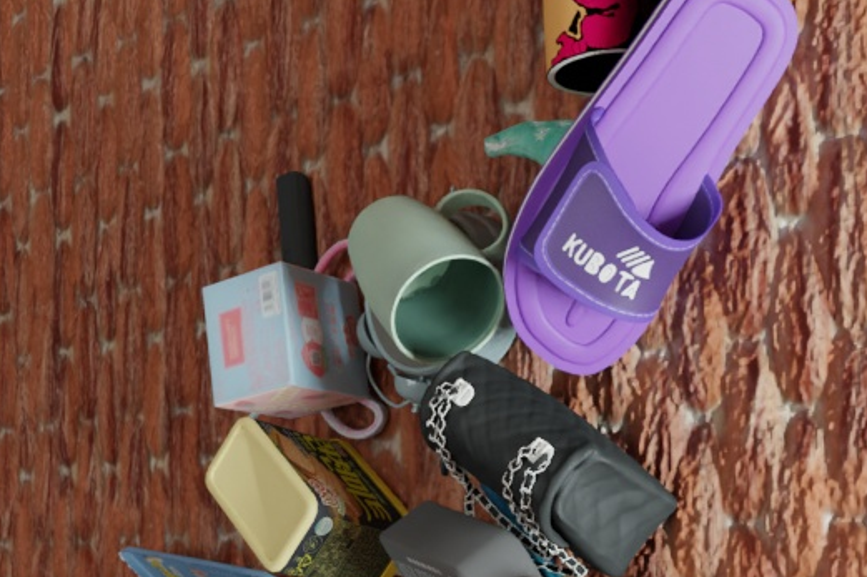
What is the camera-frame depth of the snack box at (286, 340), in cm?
113.5
